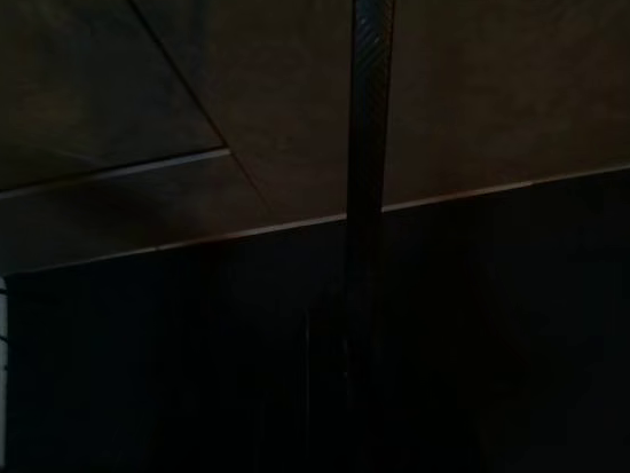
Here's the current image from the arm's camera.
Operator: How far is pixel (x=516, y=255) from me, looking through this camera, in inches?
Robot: 25.9 inches
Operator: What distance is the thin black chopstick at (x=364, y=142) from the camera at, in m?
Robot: 0.071 metres
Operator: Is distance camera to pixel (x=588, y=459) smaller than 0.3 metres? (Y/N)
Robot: N
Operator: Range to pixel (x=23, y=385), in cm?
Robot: 69.9 centimetres
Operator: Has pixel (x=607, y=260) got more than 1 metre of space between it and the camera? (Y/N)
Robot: N
